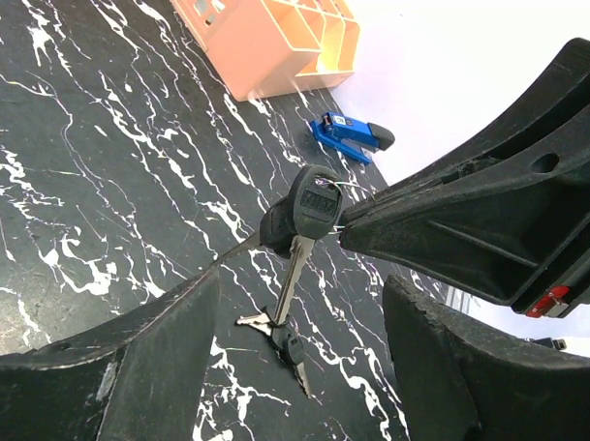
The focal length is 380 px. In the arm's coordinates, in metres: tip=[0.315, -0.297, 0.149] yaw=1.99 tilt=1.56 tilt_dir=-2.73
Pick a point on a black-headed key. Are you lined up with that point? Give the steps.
Black-headed key: pixel (312, 203)
Where the gripper would land, going straight down: (127, 365)
Gap right in the picture ≈ -0.014 m (measured parallel to the ground, though from here the point appears right of the landing spot)
Gap up in the picture ≈ 0.020 m
Picture right, in the arm's axes = (cos(yaw), sin(yaw)) = (cos(1.99), sin(1.99)) = (-0.407, 0.913)
Picture up, in the arm's axes = (-sin(yaw), cos(yaw)) = (-0.913, -0.407)
Move = gap right × picture right + gap up × picture up = -0.014 × (-0.407, 0.913) + 0.020 × (-0.913, -0.407) = (-0.013, -0.021) m
Goal = tip + move = (0.315, -0.297) + (-0.013, -0.021) = (0.302, -0.318) m
Distance to move = √((-0.013)² + (-0.021)²) = 0.025 m
Lined up (within 0.02 m)? 0.025 ≥ 0.02, so no
